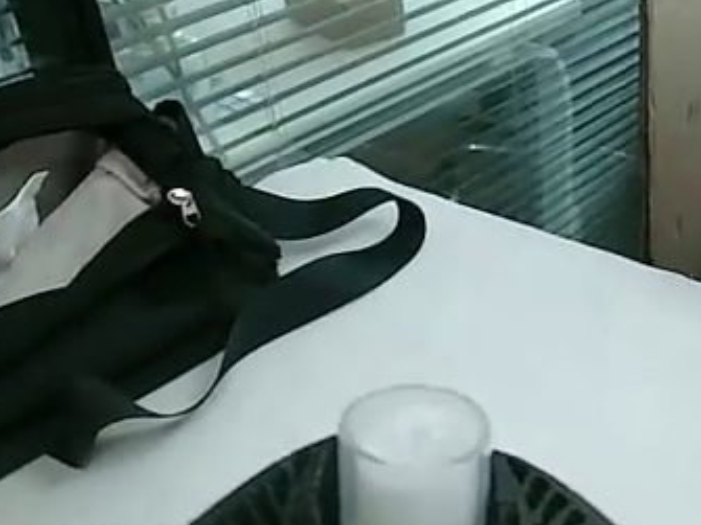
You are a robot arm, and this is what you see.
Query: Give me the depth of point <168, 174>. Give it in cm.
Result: 59.2 centimeters
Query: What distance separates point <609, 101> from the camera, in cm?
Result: 120.8 centimeters
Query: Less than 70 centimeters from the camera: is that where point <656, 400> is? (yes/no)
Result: yes
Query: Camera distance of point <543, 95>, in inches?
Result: 44.9 inches
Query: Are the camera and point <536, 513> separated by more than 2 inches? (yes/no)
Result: yes
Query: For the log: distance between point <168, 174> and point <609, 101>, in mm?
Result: 775 millimeters
